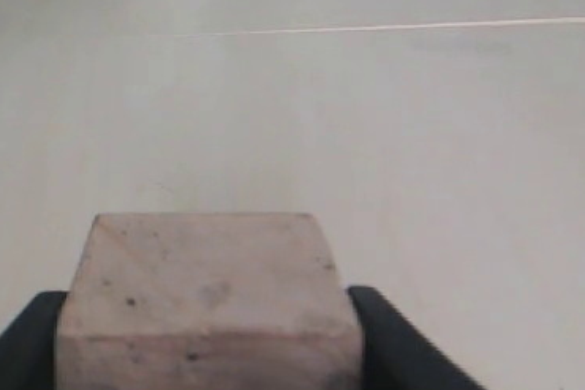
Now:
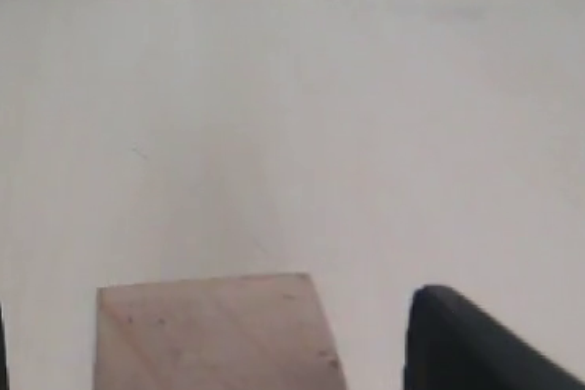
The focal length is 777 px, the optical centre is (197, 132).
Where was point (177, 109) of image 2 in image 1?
[200, 145]
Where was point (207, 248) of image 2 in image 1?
hidden
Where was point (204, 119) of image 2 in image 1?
[227, 154]
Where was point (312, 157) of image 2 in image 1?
[336, 191]
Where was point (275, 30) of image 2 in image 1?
[297, 67]
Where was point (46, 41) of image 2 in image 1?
[69, 81]
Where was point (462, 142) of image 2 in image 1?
[489, 175]
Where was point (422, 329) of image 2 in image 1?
on the gripper
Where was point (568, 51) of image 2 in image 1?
out of view
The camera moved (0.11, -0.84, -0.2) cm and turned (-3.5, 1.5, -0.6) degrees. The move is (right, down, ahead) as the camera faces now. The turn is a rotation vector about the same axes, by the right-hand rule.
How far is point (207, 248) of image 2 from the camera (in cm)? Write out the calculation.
Match in image 1: hidden, so can't triangulate
Estimated depth ≈ 46.1 cm
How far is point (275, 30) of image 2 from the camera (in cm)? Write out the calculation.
Match in image 1: (297, 67)
Lens distortion: small
Corrected for the turn = (297, 67) rotated by (3.5, -1.5, 0.6) degrees = (278, 20)
Disparity in y = 20 − 30 = -10 px
Pixels from centre = 20 − 132 = -112 px
Depth = (focal length × move down − pixels from centre × move ahead) / disparity = (777 × (-0.84) − (-112) × (-0.2)) / (-10) = (-652.68 − 22.4) / (-10) = -675.08 / (-10) = 67.5 cm
